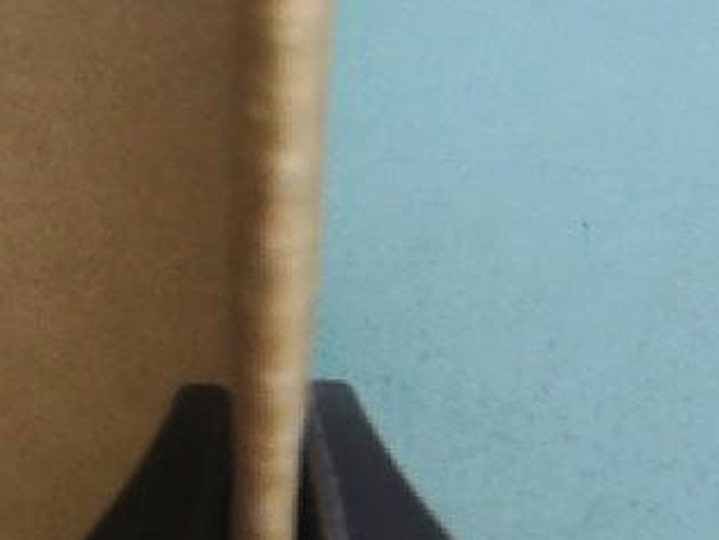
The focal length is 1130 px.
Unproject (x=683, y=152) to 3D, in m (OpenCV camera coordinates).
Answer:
(0.109, -0.040, 0.396)

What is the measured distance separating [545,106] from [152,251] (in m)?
0.251

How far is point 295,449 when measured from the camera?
4.03 inches

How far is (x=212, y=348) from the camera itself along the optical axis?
177 millimetres

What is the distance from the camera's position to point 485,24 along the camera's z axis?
40.4 cm

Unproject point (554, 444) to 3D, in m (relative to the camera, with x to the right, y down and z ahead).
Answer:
(0.060, 0.054, 0.370)

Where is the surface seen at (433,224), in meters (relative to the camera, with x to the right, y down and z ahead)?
(0.025, -0.016, 0.385)

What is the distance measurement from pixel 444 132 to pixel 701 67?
9.3cm

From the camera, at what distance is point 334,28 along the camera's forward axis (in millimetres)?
399

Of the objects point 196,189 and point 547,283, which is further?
point 547,283

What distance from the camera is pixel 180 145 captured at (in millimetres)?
168

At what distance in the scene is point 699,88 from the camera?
402 mm

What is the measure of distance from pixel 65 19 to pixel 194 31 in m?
0.020

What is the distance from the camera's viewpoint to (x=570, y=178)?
392 mm

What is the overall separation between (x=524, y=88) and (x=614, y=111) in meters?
0.031

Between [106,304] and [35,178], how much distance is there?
0.022 meters

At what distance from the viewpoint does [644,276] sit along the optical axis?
0.385 metres

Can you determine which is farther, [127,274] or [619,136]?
[619,136]

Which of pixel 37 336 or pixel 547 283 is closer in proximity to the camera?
pixel 37 336

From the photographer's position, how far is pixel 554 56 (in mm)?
402
